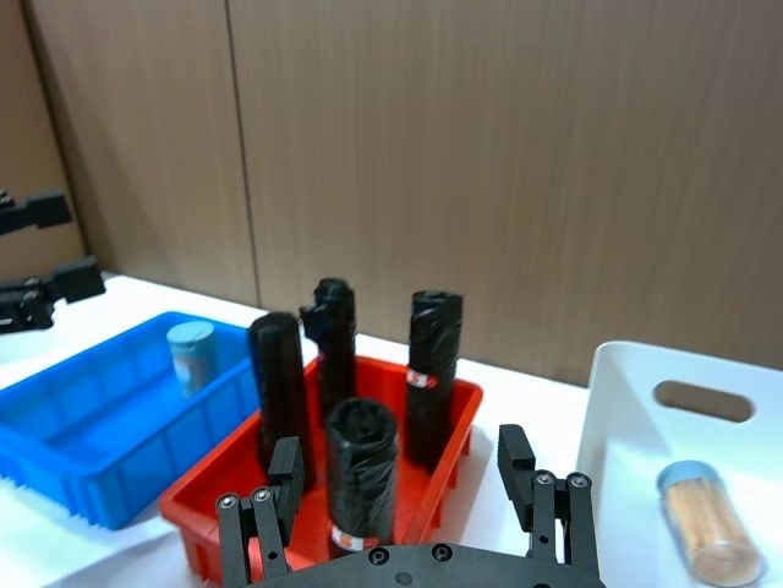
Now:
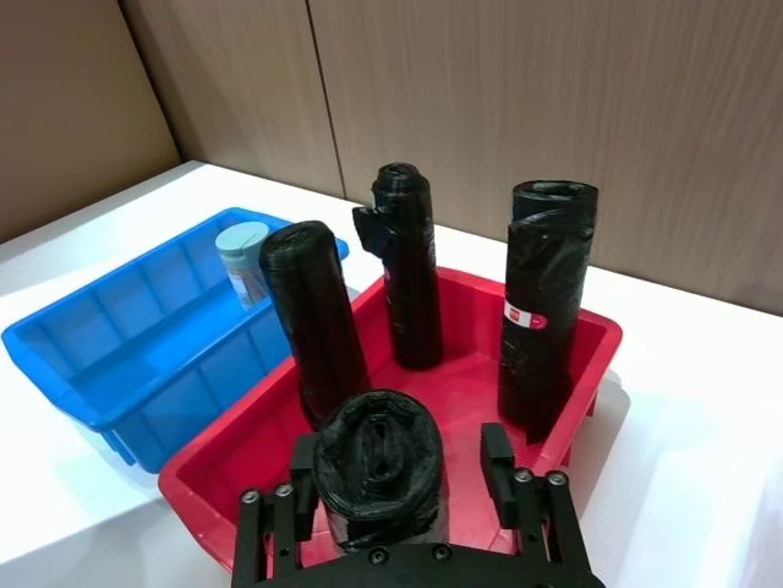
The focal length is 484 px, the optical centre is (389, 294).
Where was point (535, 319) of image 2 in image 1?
[430, 379]
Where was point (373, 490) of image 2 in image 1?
[362, 439]
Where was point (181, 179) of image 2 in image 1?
hidden
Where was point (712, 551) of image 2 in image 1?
hidden
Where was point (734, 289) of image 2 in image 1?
[553, 369]
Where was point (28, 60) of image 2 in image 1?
out of view
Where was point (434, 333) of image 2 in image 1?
hidden
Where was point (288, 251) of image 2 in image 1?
[271, 330]
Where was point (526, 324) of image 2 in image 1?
[423, 384]
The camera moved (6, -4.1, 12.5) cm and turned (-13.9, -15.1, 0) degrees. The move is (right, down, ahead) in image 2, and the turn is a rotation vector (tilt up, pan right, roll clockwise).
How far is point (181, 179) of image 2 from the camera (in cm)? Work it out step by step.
In image 1: hidden, so can't triangulate
Depth by eye ≈ 80.2 cm
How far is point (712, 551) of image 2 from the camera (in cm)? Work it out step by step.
In image 1: hidden, so can't triangulate
Depth by eye ≈ 26.5 cm
